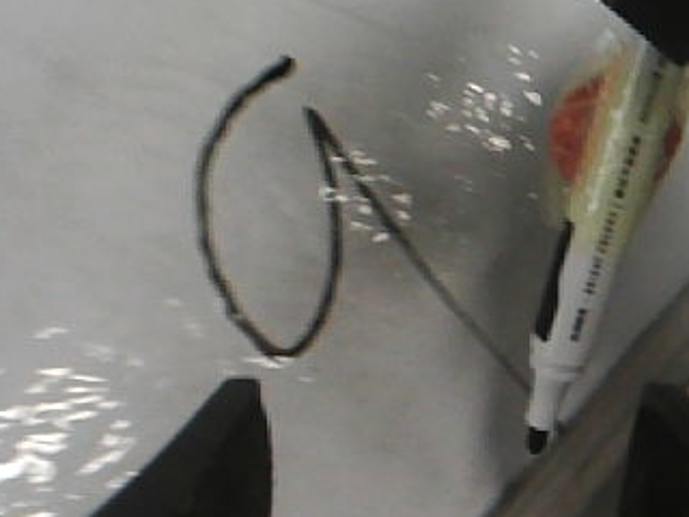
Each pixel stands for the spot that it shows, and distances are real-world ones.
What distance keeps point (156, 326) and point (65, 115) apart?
4.8cm

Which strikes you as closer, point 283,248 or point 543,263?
point 283,248

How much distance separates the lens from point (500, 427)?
0.271m

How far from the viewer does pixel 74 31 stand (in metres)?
0.234

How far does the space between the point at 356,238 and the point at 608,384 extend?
86 mm

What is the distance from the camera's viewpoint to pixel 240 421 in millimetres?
102

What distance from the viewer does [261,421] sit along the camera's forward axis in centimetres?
10.7

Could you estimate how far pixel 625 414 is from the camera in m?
0.287

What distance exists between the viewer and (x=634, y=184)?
215 mm

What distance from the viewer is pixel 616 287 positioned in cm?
30.4

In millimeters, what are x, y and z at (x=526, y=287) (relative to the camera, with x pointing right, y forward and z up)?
(49, 286, -8)

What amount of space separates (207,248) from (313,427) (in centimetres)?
4.6

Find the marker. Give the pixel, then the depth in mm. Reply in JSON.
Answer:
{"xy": [595, 259], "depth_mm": 223}

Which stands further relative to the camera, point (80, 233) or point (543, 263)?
point (543, 263)

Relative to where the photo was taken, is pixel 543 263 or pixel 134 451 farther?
pixel 543 263

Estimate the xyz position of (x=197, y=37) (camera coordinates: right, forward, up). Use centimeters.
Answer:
(-3.4, 24.9, 5.2)

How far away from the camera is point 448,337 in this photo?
0.883 feet

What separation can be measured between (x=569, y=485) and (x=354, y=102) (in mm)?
112
